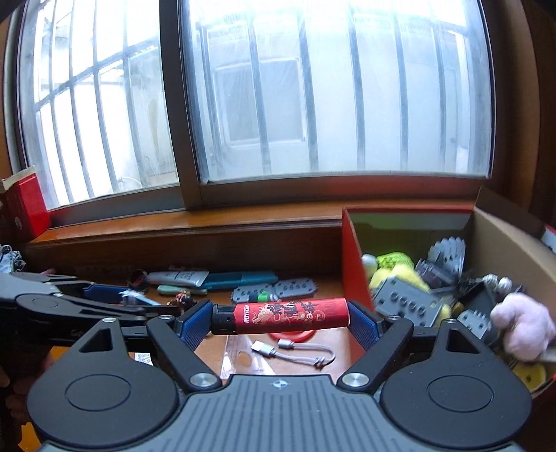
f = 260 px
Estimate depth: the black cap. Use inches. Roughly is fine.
5 inches

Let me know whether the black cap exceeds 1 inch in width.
nope

